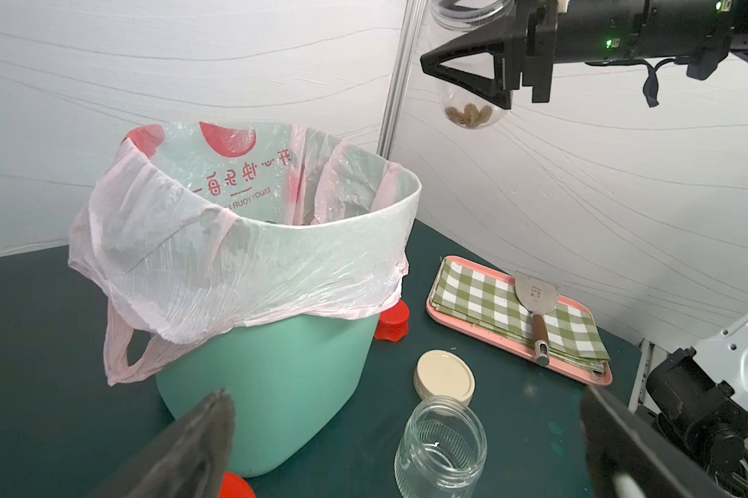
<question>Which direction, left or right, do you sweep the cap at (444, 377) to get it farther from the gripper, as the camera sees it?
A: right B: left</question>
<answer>A</answer>
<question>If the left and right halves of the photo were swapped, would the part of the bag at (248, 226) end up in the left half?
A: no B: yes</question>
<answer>A</answer>
